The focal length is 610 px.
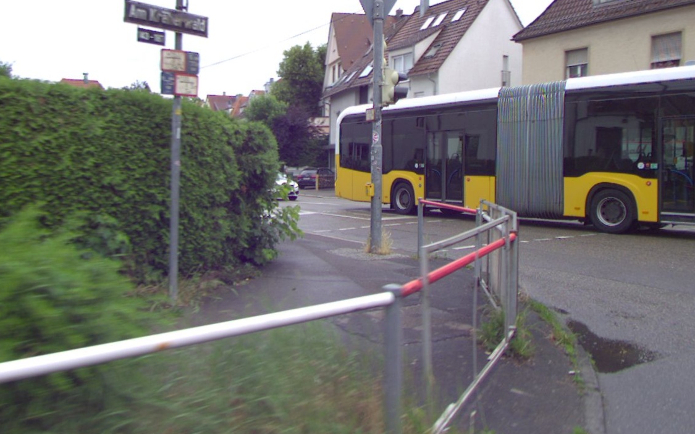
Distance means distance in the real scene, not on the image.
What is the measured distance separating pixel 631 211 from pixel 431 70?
23.5 meters

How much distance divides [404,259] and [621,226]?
21.3ft

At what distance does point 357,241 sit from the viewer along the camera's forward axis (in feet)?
36.3

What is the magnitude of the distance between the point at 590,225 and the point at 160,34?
40.3 feet

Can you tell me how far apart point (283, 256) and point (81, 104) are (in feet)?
13.3

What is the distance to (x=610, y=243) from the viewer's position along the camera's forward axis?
37.9 feet

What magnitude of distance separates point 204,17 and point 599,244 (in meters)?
8.55

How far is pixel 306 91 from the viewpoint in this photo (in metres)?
65.9

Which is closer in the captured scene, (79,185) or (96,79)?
(79,185)

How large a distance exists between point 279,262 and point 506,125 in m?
9.12

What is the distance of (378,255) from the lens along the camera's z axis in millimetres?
9584

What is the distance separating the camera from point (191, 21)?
547cm

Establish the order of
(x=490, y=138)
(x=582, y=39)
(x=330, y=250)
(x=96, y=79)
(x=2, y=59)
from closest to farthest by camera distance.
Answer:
(x=96, y=79)
(x=330, y=250)
(x=490, y=138)
(x=582, y=39)
(x=2, y=59)

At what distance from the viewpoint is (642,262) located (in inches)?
376

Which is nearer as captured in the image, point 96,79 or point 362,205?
point 96,79

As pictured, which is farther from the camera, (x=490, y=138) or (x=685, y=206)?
(x=490, y=138)

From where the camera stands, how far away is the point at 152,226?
595 centimetres

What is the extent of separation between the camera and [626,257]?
10023 millimetres

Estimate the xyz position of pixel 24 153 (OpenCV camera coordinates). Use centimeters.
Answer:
(-268, -50, 479)

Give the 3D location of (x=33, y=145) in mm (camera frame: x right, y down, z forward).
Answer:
(-2624, -566, 4830)

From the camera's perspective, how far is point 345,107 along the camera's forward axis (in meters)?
20.5

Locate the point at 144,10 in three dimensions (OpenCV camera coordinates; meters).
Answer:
(-1.78, -1.74, 5.10)

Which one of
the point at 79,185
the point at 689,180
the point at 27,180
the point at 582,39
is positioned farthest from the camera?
the point at 582,39
